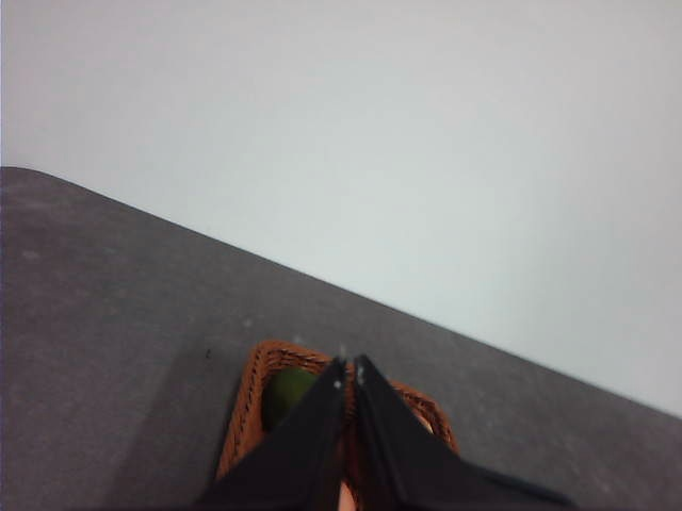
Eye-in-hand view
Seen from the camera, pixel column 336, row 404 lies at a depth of 10 cm.
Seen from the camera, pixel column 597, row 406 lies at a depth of 84 cm.
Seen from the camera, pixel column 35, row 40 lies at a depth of 64 cm.
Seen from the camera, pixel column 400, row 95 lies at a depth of 69 cm.
